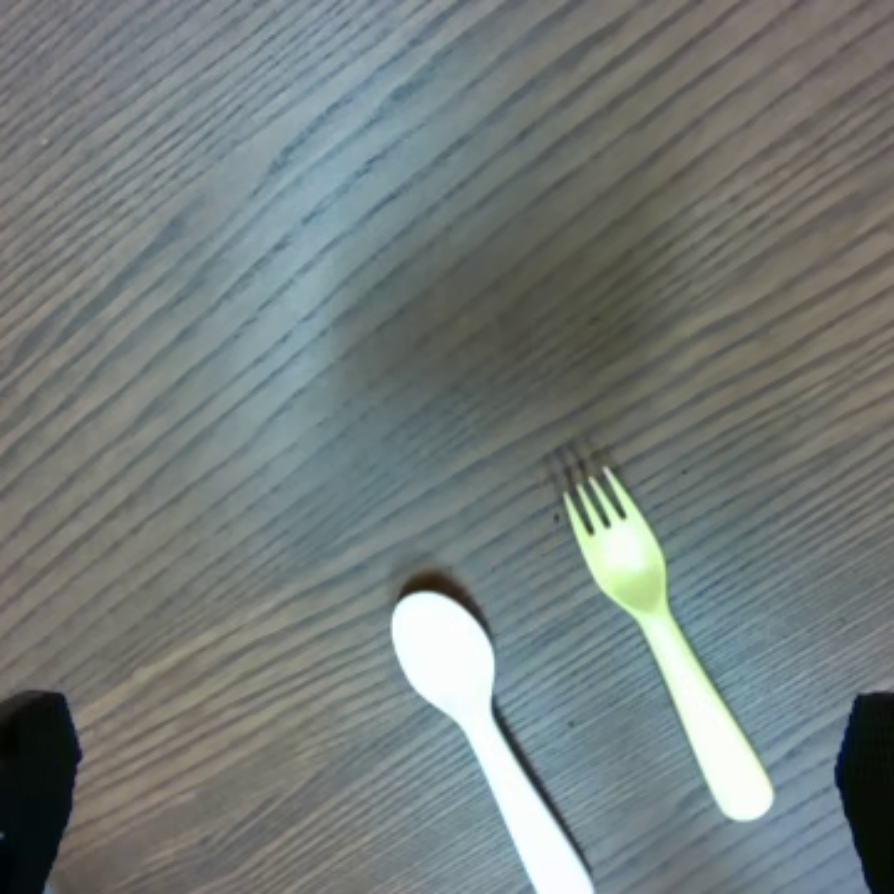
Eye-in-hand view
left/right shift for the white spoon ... left 0.004 m
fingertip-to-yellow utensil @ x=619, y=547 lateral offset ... right 0.060 m
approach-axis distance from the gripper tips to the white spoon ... 0.164 m
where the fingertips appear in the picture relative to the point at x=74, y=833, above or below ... above
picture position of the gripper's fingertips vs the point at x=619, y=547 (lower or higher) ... lower
